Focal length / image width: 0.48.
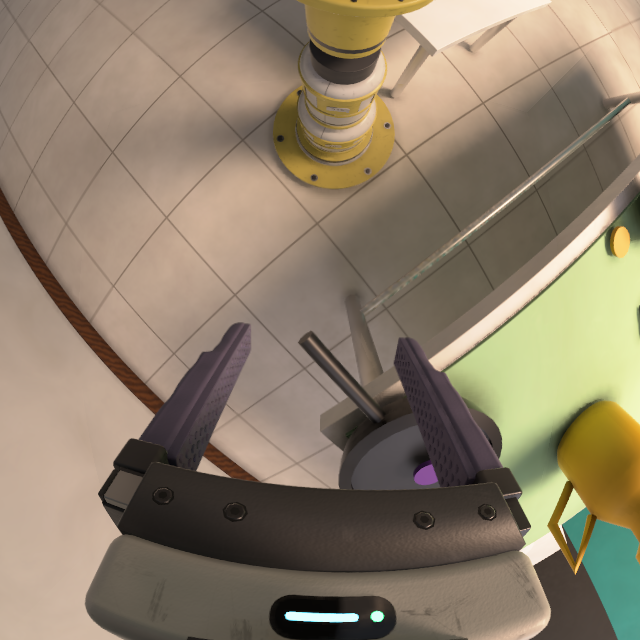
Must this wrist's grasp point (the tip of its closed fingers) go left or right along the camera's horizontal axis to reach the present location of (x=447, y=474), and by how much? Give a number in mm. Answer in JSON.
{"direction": "right", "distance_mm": 39}

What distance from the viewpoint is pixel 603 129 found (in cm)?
82.3

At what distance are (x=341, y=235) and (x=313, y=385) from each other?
642 millimetres

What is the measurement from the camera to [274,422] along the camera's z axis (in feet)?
4.569

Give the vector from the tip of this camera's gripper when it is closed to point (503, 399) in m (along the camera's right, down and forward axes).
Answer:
(0.311, 0.122, 0.280)

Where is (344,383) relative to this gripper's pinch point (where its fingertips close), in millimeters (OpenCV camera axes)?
(29, 67, 214)

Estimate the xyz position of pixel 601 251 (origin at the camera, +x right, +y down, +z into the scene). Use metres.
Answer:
(0.469, -0.114, 0.349)

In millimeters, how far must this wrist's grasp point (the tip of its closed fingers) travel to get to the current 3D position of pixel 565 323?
466

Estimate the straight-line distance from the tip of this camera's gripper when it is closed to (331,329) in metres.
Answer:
1.049

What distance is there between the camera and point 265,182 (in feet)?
3.331

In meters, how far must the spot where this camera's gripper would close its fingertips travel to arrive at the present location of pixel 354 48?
0.376

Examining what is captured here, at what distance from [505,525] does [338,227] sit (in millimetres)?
1094

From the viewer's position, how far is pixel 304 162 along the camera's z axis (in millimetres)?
948

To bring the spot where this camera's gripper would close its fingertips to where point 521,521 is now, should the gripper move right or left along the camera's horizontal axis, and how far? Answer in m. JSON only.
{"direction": "right", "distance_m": 0.050}

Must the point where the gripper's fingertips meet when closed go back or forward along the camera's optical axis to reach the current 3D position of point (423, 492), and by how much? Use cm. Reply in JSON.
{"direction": "back", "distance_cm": 11.1}

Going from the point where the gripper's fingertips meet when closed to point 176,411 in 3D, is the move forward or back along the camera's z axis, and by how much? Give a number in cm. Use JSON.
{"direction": "back", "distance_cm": 8.0}

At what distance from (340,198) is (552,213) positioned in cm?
93.7

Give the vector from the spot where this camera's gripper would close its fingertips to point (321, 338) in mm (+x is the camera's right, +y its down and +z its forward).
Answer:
(4, 61, 1063)

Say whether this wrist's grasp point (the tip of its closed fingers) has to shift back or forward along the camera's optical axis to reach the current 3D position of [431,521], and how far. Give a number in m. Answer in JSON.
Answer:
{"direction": "back", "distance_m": 0.119}

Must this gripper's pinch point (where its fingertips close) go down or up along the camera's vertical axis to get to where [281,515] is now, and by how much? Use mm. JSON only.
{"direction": "down", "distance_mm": 24}
